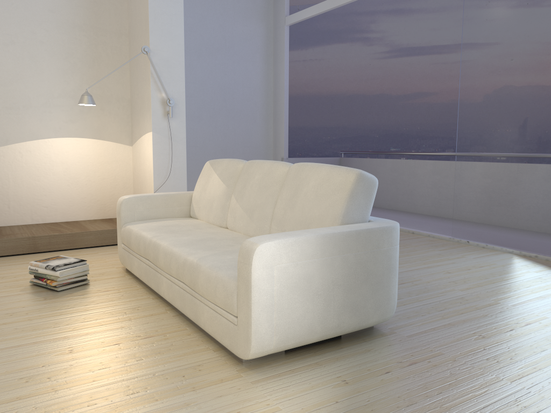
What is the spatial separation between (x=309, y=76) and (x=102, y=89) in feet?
20.5

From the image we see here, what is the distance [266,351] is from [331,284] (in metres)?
0.42

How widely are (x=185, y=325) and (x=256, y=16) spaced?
5835 millimetres

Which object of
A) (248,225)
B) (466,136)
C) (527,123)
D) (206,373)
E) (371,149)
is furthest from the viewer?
(371,149)

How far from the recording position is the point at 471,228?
469 cm

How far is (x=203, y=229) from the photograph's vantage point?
10.9 ft

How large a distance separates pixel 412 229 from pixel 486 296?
2.28 meters

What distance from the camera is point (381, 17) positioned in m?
9.89

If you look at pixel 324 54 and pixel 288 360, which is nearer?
pixel 288 360

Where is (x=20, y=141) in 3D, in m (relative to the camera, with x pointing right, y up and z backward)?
(-2.50, 0.64, -4.68)

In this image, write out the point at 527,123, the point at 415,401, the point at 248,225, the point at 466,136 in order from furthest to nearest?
1. the point at 466,136
2. the point at 527,123
3. the point at 248,225
4. the point at 415,401

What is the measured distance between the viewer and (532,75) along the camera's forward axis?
4082mm

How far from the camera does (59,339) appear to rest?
235 cm

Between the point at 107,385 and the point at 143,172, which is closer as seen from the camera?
the point at 107,385

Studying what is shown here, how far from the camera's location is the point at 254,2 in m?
7.17

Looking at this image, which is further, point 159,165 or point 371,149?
point 371,149

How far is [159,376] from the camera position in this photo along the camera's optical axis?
1979 millimetres

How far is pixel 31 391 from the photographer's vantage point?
6.08 feet

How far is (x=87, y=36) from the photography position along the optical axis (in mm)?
4899

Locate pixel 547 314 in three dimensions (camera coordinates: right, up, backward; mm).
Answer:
(1557, -621, -2732)

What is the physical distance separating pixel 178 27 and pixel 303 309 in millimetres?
3565

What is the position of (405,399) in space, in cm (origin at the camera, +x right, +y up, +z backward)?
(49, -73, -181)

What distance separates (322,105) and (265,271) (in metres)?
8.94
